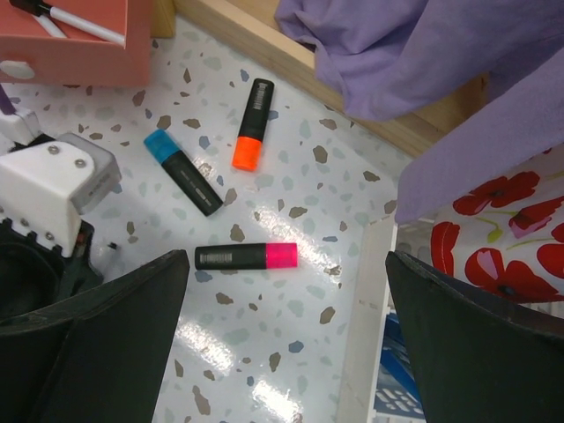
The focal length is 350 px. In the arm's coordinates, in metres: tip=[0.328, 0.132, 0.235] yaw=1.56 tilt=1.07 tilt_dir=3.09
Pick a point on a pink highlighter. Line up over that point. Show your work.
Pink highlighter: pixel (273, 255)
Spot straight below the gripper: (273, 274)
Offset right in the image ≈ 0.000 m
Offset up in the image ≈ 0.019 m
Image right, in the arm's axes = (cos(yaw), sin(yaw)) = (cos(1.56), sin(1.56)) = (0.011, 1.000)
Image up, in the arm's axes = (-sin(yaw), cos(yaw)) = (-1.000, 0.011)
Move = offset right × image right + offset up × image up = 0.000 × (0.011, 1.000) + 0.019 × (-1.000, 0.011) = (-0.019, 0.000) m
Goal = tip + move = (0.328, 0.132) + (-0.019, 0.000) = (0.309, 0.132) m
Length of the move = √((-0.019)² + 0.000²) = 0.019 m
Lined up before the move (within 0.02 m)? 0.019 < 0.02, so yes
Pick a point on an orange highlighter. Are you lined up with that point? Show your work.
Orange highlighter: pixel (256, 118)
Spot straight below the gripper: (273, 274)
Offset right in the image ≈ -0.020 m
Offset up in the image ≈ 0.167 m
Image right, in the arm's axes = (cos(yaw), sin(yaw)) = (cos(1.56), sin(1.56)) = (0.011, 1.000)
Image up, in the arm's axes = (-sin(yaw), cos(yaw)) = (-1.000, 0.011)
Move = offset right × image right + offset up × image up = -0.020 × (0.011, 1.000) + 0.167 × (-1.000, 0.011) = (-0.167, -0.018) m
Goal = tip + move = (0.328, 0.132) + (-0.167, -0.018) = (0.161, 0.114) m
Length of the move = √((-0.167)² + (-0.018)²) = 0.168 m
Lined up (within 0.02 m)? 0.168 ≥ 0.02, so no
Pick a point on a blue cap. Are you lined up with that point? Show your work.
Blue cap: pixel (161, 145)
Spot straight below the gripper: (273, 274)
Offset right in the image ≈ -0.118 m
Offset up in the image ≈ 0.133 m
Image right, in the arm's axes = (cos(yaw), sin(yaw)) = (cos(1.56), sin(1.56)) = (0.011, 1.000)
Image up, in the arm's axes = (-sin(yaw), cos(yaw)) = (-1.000, 0.011)
Move = offset right × image right + offset up × image up = -0.118 × (0.011, 1.000) + 0.133 × (-1.000, 0.011) = (-0.134, -0.117) m
Goal = tip + move = (0.328, 0.132) + (-0.134, -0.117) = (0.194, 0.015) m
Length of the move = √((-0.134)² + (-0.117)²) = 0.178 m
Lined up (within 0.02 m)? 0.178 ≥ 0.02, so no
